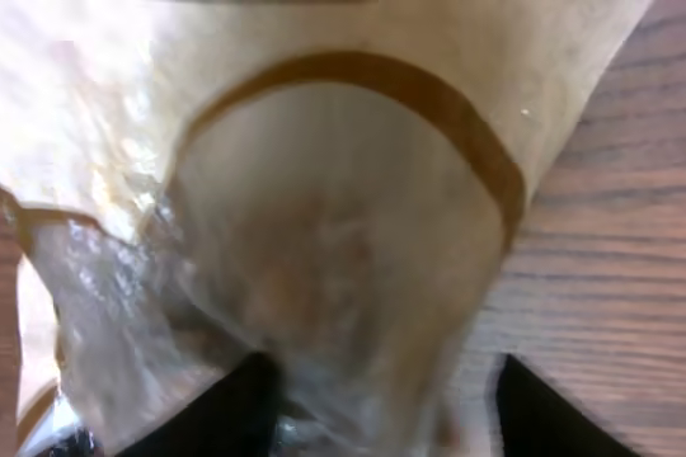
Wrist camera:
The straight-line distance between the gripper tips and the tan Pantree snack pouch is 0.06 m.
